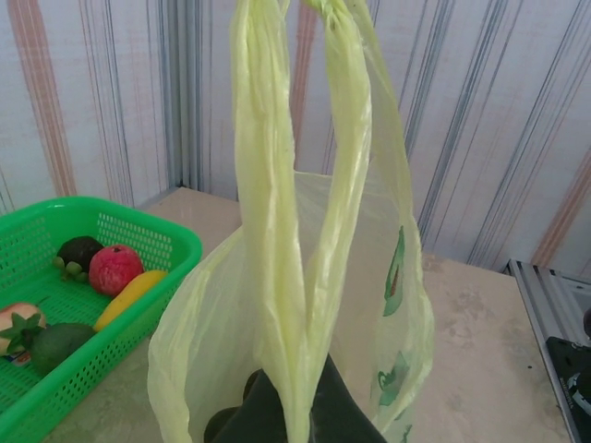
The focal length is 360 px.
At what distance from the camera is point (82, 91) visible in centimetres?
56.2

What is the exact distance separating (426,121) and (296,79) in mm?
254

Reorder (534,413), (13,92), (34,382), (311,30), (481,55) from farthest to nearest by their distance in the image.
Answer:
1. (311,30)
2. (481,55)
3. (13,92)
4. (534,413)
5. (34,382)

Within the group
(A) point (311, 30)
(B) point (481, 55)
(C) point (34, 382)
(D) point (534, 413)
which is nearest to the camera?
(C) point (34, 382)

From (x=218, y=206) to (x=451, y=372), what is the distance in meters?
0.520

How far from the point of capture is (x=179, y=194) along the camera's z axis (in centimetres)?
79.5

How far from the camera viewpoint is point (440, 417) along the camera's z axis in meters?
0.398

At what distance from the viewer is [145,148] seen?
73.0 cm

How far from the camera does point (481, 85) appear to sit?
0.597 meters

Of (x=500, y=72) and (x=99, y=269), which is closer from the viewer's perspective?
(x=99, y=269)

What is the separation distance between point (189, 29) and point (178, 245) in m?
0.469

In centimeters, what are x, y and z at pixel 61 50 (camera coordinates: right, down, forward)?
(-33.2, -24.3, 51.2)

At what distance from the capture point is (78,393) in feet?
1.145

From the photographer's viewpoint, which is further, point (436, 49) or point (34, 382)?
point (436, 49)

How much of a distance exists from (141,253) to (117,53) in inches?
13.86

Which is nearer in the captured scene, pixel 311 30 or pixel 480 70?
pixel 480 70

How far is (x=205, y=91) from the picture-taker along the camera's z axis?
0.760 metres

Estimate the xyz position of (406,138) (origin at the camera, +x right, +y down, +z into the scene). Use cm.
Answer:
(21.5, -15.0, 67.2)

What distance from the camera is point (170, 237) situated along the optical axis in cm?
49.4

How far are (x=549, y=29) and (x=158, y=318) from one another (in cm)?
69.9

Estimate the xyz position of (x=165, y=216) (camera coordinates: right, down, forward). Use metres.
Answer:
(-0.247, -0.005, 0.705)

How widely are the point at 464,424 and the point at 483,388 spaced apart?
6.4cm

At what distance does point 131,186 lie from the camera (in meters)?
0.723
